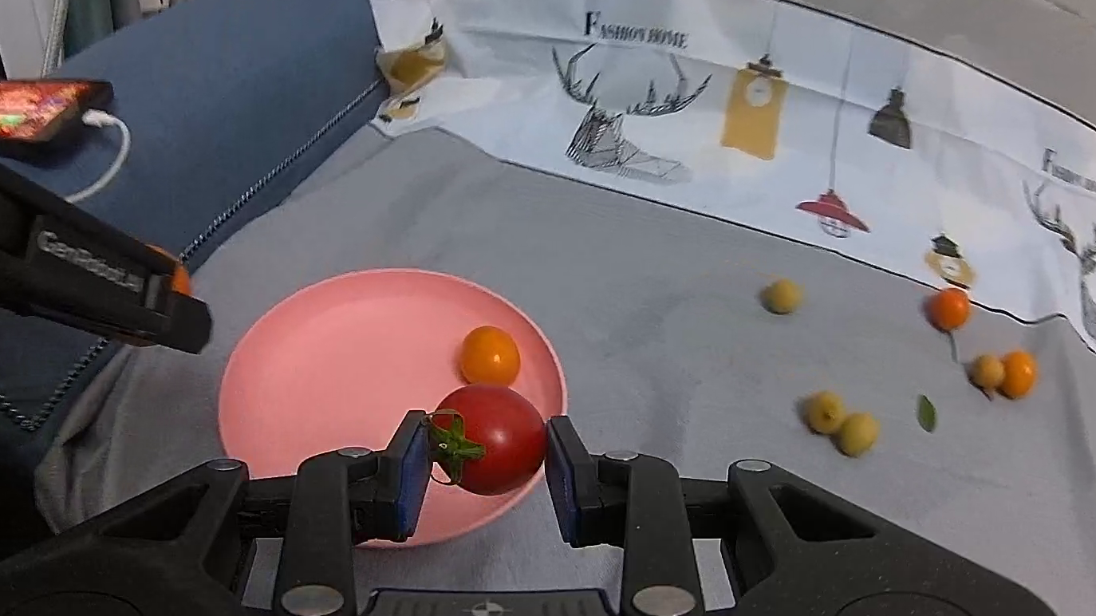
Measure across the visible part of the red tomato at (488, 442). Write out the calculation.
Physical size ≈ 2.6 cm
Edge pixels: (488, 385), (488, 495)
Size in the image = 495 - 385 = 110 px
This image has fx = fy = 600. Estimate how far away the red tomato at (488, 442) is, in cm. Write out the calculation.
Depth = focal length * physical size / size in the image = 600 * 2.6 / 110 = 14.2 cm
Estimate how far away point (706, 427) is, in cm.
34.5
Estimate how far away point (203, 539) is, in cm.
6.7
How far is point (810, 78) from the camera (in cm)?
56.5
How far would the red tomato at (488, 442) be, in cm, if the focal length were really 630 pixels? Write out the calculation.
Depth = focal length * physical size / size in the image = 630 * 2.6 / 110 = 14.9 cm
